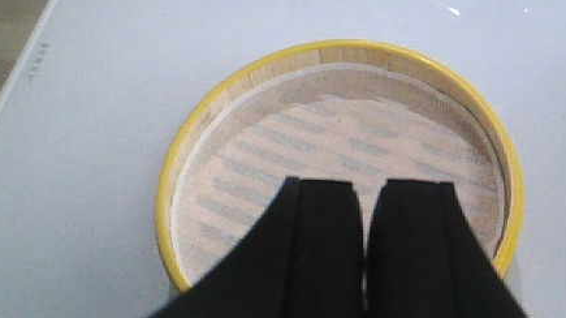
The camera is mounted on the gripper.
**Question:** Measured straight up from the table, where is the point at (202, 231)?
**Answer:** 0.027 m

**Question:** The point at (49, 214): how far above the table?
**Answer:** 0.000 m

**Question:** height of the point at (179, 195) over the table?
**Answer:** 0.039 m

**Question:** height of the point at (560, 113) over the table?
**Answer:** 0.000 m

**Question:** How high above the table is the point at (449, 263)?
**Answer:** 0.316 m

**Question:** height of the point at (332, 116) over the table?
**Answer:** 0.024 m

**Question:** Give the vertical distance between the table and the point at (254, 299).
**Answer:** 0.326 m

